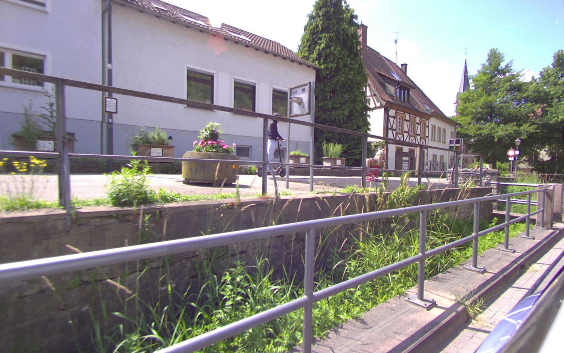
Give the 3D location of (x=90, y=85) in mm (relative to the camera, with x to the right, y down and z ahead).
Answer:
(-1520, -680, 2360)

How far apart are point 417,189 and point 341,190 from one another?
2.03 m

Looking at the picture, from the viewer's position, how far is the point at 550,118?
106ft

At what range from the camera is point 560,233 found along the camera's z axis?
6845 mm

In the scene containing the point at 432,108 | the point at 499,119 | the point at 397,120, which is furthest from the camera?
the point at 499,119

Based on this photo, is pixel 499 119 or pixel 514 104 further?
pixel 499 119

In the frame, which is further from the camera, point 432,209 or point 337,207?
point 432,209

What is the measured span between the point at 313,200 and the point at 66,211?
2.65 meters

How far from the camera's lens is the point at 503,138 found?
33.2m

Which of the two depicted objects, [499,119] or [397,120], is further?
[499,119]

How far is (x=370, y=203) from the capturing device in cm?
468

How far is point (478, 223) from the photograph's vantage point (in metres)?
7.62

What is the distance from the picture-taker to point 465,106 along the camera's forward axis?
3611 centimetres

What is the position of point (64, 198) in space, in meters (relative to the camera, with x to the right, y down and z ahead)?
(-1.94, 0.22, 2.64)

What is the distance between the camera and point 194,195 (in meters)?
3.11

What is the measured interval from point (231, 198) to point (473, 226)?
6.40 m

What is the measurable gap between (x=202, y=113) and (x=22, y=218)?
12.7m

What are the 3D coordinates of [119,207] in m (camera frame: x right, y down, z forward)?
(-1.30, 0.27, 2.39)

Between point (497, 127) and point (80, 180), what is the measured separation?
39151 mm

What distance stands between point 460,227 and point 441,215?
1445mm

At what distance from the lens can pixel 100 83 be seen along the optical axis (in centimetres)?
237

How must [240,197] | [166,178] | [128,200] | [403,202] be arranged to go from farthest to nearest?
1. [166,178]
2. [403,202]
3. [240,197]
4. [128,200]

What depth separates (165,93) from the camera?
269cm
